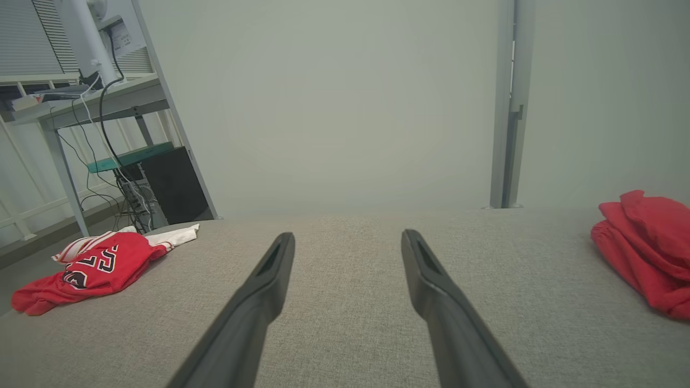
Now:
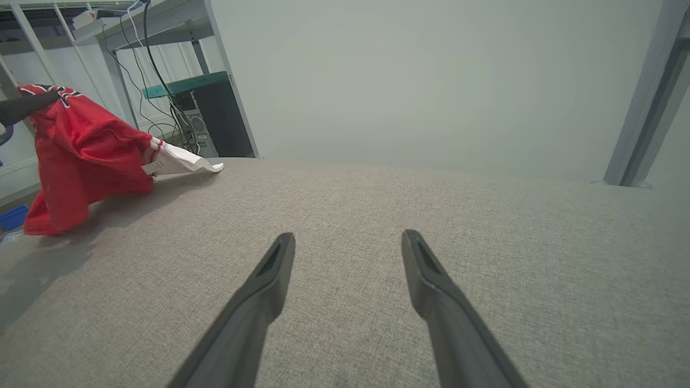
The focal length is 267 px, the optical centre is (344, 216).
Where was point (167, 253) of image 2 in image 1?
[185, 296]
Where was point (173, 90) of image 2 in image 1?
[122, 162]
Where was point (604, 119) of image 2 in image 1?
[479, 165]
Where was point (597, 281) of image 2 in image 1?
[463, 261]
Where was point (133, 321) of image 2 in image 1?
[179, 342]
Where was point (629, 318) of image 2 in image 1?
[477, 275]
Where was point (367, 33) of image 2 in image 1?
[308, 116]
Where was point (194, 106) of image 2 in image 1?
[141, 177]
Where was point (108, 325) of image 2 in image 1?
[157, 350]
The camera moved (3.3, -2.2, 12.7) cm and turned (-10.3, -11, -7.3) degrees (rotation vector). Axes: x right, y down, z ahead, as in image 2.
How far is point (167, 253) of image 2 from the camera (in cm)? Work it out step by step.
Same point in image 1: (185, 296)
Lens distortion: small
Corrected for the turn = (185, 296) rotated by (10.3, 11, 7.3) degrees = (247, 226)
Shift in x = 247 - 167 = 80 px
Pixels from centre = 247 - 344 = -97 px
Depth = (focal length * move right - pixels from centre * move ahead) / shift = (267 * 3.3 - (-97) * 12.7) / 80 = (881.1 - (-1231.9)) / 80 = 2113 / 80 = 26.4 cm
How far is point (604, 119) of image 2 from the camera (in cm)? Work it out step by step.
Same point in image 1: (479, 165)
Lens distortion: too large to triangulate
Depth by eye ~ 46.1 cm
